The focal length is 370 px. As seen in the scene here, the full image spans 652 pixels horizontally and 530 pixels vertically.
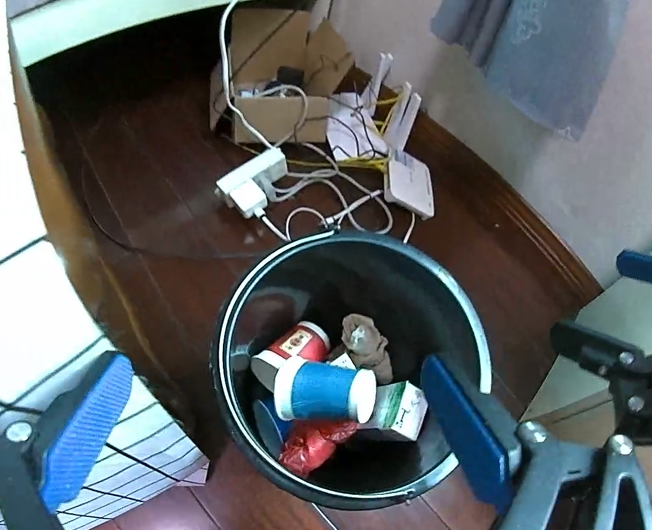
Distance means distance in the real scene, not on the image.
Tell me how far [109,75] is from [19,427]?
1102 mm

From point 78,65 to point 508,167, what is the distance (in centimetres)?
123.5

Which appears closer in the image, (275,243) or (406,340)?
(406,340)

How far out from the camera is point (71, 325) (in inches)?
2.97

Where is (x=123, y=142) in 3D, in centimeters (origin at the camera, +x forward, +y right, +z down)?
(67.8, -43.9, -27.0)

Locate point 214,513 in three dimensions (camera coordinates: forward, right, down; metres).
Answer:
(0.381, -0.132, 0.328)

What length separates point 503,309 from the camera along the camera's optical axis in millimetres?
652

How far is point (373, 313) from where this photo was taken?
43.6 centimetres

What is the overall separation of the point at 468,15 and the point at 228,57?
54.5 centimetres

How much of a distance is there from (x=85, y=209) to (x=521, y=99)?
2.533ft

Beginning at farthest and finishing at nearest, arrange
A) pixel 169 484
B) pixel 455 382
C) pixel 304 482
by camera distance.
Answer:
pixel 169 484
pixel 304 482
pixel 455 382

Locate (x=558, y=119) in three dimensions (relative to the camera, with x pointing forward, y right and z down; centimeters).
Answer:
(42.3, 34.9, -20.4)

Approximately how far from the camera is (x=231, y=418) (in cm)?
23.5

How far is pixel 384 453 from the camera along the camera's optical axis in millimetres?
371

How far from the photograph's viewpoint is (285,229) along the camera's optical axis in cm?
63.0

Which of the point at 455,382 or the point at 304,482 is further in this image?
the point at 304,482

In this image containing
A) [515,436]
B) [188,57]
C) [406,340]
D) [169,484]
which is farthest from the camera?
[188,57]

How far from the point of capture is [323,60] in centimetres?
73.8

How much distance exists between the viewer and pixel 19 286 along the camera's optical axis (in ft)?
0.209

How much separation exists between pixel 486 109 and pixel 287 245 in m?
0.619

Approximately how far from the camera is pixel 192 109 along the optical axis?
77.3 cm

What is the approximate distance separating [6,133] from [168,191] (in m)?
0.590

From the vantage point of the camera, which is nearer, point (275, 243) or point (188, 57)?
point (275, 243)
